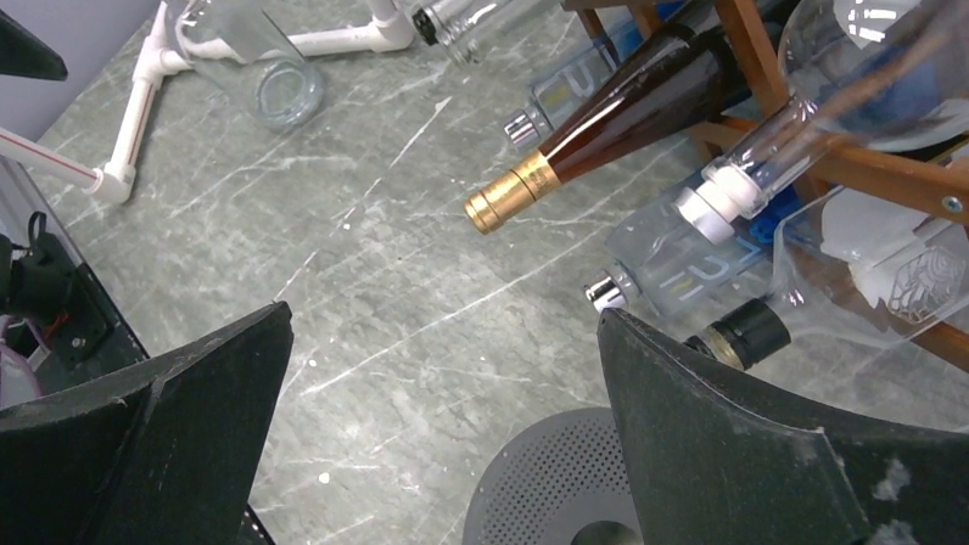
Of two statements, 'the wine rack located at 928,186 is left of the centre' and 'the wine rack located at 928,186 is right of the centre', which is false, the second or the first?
The first
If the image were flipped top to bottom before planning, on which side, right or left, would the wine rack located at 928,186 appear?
Right
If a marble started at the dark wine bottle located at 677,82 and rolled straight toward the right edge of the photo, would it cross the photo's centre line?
No
